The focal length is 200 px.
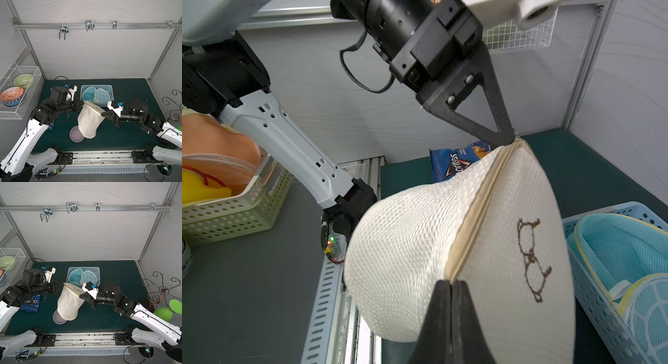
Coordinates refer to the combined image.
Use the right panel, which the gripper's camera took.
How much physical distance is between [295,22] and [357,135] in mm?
294

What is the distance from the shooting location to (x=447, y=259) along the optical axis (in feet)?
0.287

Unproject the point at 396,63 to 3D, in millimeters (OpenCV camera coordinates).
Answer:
(-19, -76, 142)

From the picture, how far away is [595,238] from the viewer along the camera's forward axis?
1.223ft

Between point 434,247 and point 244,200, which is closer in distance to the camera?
point 434,247

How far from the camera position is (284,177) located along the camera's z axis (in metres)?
0.637

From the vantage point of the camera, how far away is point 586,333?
325mm

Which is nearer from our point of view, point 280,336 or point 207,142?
point 280,336

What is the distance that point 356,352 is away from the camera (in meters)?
0.367

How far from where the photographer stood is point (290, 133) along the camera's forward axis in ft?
1.152

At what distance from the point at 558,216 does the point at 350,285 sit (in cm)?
15.3

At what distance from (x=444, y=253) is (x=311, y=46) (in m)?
0.631

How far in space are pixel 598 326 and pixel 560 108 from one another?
676 millimetres

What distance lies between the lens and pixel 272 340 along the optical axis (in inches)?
15.70

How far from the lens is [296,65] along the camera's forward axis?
0.558 meters

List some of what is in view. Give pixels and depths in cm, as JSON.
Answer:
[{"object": "bag", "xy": [417, 236], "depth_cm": 11.9}]

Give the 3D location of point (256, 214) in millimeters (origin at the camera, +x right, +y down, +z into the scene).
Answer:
(-389, 70, 529)
